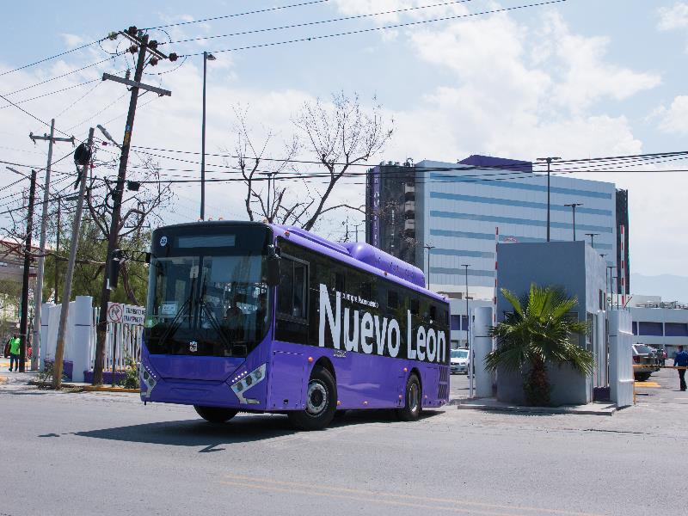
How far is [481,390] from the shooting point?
23156 mm

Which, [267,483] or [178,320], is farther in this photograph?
[178,320]

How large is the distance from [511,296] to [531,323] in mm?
1081

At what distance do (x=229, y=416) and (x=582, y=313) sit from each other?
10.7 m

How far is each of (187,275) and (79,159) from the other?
50.8 ft

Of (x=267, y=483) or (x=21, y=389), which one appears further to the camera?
(x=21, y=389)

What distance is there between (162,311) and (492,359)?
10.6 m

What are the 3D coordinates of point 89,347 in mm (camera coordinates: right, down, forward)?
(-9386, 3288, 28875)

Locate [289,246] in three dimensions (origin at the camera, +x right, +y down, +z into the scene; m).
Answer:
(-0.86, -0.18, 12.25)

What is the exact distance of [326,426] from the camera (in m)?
13.7

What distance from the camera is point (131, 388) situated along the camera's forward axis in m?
25.1

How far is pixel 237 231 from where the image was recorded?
11.9 m

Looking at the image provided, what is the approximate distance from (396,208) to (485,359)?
993 inches

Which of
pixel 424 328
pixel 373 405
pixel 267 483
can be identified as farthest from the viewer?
pixel 424 328

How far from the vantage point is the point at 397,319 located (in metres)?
16.3

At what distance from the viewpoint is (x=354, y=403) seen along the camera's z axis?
46.7 ft

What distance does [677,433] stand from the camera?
48.7 ft

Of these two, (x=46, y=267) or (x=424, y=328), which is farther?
(x=46, y=267)

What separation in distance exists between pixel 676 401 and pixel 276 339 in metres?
16.9

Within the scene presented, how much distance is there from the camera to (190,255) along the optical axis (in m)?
12.0

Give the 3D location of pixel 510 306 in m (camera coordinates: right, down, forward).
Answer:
(4.53, 1.32, 21.28)

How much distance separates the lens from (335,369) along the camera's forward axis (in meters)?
13.6

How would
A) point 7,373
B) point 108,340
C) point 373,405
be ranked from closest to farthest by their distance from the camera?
point 373,405 → point 108,340 → point 7,373
